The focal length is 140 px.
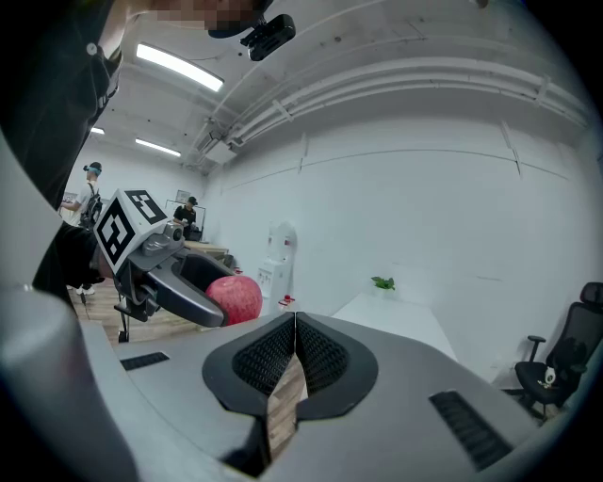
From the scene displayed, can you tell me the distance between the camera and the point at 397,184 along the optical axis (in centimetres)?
113.3

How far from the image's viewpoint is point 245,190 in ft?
8.266

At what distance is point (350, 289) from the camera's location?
1.280 meters

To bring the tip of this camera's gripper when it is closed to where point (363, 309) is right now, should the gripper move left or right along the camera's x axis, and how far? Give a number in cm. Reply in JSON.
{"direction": "right", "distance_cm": 40.8}

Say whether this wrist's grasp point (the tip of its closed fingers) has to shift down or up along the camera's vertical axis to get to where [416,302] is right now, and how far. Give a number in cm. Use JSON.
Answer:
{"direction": "down", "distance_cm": 46.3}

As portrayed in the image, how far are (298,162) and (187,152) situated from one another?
3.296 m

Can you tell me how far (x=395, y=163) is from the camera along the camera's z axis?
1.147 metres

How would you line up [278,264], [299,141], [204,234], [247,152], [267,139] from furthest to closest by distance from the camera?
[204,234]
[247,152]
[267,139]
[299,141]
[278,264]

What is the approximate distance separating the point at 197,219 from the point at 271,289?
3.566 metres

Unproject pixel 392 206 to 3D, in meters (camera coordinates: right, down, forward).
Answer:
(0.833, -0.310, 1.147)

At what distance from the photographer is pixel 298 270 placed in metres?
1.652

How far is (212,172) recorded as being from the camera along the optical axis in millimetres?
3874

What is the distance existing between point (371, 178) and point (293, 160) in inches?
46.30

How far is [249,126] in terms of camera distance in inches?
69.59

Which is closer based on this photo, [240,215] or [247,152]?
[240,215]

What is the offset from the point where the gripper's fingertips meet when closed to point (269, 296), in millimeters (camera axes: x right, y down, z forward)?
(-336, 560, 1381)

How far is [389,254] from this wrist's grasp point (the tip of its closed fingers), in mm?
1284

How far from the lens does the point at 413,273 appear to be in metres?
0.987

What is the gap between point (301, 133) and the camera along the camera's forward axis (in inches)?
75.15

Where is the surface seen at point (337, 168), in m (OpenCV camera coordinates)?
(0.421, -0.834, 1.499)

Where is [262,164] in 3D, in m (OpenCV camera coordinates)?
(-0.698, -1.381, 2.339)

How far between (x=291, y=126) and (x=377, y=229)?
2236 millimetres

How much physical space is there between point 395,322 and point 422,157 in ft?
4.735

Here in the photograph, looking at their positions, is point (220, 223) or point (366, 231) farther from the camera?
point (220, 223)

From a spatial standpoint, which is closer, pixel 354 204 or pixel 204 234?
pixel 354 204

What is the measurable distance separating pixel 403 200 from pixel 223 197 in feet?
11.349

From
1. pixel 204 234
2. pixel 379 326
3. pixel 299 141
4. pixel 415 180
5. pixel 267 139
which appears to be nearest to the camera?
pixel 379 326
